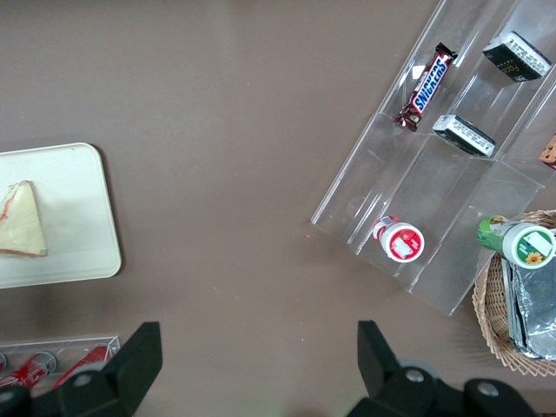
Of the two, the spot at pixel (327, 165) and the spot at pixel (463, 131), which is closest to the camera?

The spot at pixel (463, 131)

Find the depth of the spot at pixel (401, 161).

595 millimeters

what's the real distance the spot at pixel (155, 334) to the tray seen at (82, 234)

610 millimeters

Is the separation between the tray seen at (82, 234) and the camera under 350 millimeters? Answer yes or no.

No

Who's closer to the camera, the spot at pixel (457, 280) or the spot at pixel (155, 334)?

The spot at pixel (155, 334)

